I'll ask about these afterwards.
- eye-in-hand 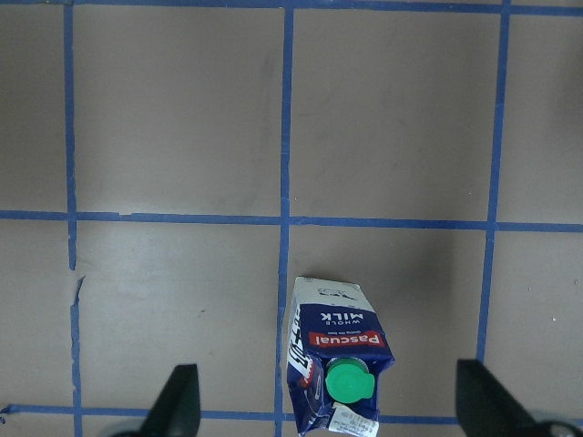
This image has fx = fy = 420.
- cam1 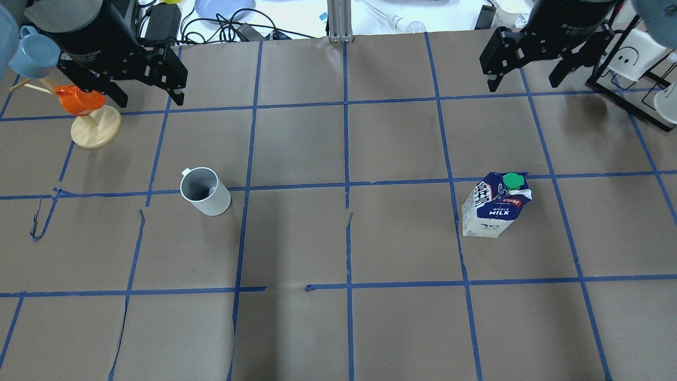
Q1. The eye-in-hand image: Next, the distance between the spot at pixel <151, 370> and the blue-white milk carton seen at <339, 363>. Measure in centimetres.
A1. 29.4cm

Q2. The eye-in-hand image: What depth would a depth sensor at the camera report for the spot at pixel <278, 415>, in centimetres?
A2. 51.3cm

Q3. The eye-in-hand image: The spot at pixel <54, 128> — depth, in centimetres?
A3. 47.5cm

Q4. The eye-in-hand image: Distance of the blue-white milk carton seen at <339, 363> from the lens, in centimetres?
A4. 30.7cm

